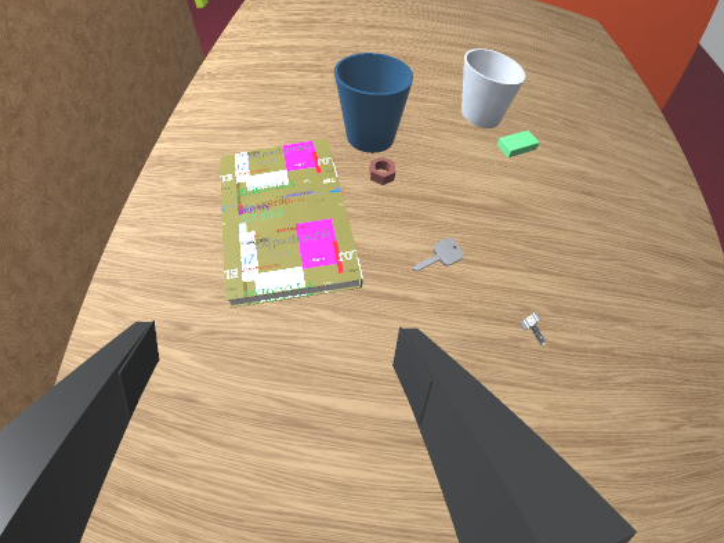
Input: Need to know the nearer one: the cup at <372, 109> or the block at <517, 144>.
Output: the cup
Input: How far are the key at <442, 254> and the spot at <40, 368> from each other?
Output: 63.7 cm
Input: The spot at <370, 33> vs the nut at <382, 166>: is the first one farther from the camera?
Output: yep
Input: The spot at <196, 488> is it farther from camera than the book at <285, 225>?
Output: nope
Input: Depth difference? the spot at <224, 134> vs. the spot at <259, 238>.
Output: 8.7 cm
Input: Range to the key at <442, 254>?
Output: 36.4 cm
